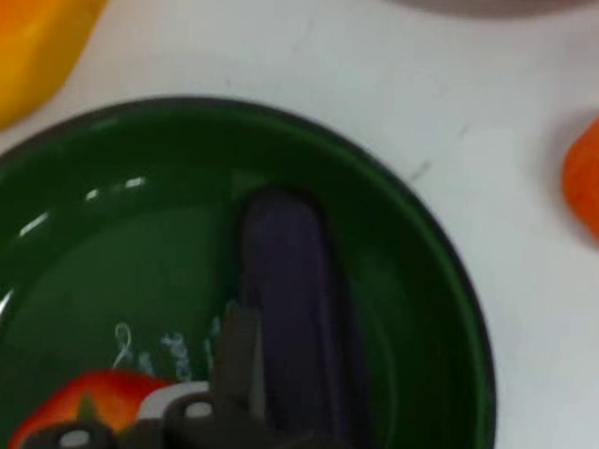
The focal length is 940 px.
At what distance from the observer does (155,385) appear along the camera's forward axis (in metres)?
0.317

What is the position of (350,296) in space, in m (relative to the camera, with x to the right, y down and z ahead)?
(0.019, 0.027, 0.355)

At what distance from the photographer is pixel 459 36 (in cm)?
40.0

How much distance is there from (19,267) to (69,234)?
0.023 metres

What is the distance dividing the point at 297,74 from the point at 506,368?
0.487 ft

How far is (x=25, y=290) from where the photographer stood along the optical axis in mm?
372

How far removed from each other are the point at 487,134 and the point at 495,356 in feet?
0.299

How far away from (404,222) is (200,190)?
0.085 m

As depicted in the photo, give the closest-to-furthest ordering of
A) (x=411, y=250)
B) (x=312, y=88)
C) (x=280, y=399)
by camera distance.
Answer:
1. (x=280, y=399)
2. (x=411, y=250)
3. (x=312, y=88)

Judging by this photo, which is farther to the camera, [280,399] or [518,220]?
[518,220]

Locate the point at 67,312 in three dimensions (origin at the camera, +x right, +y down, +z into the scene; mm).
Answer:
(-90, 34, 371)

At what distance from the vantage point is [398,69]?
1.303 feet

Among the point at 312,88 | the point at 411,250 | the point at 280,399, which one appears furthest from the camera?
the point at 312,88

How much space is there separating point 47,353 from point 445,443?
0.509ft

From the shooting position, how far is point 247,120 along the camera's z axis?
0.360m

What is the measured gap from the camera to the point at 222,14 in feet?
1.338

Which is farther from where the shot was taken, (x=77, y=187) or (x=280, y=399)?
(x=77, y=187)

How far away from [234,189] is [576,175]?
13.3 centimetres

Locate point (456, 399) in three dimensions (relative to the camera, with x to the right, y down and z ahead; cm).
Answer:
(5.7, 6.3, 34.1)

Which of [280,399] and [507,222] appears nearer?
[280,399]

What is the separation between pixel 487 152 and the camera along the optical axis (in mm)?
386

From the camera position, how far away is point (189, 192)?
37.9 cm

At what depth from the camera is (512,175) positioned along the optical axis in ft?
1.257
